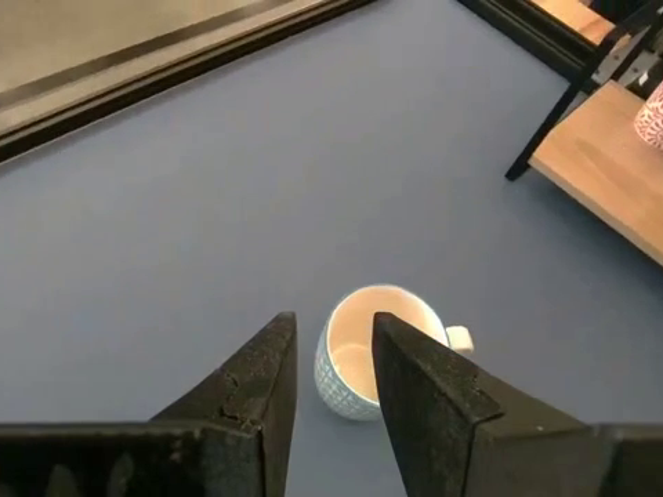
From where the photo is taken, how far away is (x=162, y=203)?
0.436 meters

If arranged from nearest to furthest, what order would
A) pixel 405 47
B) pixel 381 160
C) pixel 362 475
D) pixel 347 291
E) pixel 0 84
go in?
1. pixel 362 475
2. pixel 347 291
3. pixel 381 160
4. pixel 405 47
5. pixel 0 84

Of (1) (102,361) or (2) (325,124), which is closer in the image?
(1) (102,361)

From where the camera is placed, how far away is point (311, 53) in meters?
0.587

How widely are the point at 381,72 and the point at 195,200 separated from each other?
1.007 ft

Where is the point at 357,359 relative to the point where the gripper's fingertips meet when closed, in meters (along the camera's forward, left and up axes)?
(0.282, -0.020, -0.077)

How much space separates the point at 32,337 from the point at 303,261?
0.244 metres

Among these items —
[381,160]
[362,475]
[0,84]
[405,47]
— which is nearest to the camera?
[362,475]

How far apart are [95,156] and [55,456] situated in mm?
485

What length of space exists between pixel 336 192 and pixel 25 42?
1984mm

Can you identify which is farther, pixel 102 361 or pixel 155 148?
pixel 155 148

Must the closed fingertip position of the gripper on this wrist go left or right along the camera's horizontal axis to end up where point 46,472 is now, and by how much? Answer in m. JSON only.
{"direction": "left", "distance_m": 0.025}

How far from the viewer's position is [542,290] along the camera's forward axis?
0.463m

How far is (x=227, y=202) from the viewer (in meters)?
0.451

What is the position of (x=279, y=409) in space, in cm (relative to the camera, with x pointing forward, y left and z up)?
(7.5, 0.9, -2.7)

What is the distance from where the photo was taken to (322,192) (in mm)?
477

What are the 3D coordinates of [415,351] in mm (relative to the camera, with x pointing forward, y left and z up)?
(83, -15, -19)

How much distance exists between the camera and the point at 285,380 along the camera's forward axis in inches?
3.10

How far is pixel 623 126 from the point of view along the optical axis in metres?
0.541

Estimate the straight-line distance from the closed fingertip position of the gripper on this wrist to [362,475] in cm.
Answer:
28.7

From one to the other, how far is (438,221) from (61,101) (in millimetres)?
426

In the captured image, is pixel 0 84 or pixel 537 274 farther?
pixel 0 84

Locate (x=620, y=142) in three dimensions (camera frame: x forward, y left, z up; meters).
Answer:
(0.527, -0.324, 0.119)

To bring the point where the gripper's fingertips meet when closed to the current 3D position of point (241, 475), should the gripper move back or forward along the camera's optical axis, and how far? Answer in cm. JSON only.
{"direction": "back", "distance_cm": 6.1}

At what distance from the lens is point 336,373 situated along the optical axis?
10.95 inches

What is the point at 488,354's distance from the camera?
16.46 inches

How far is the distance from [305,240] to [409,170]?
15.5 cm
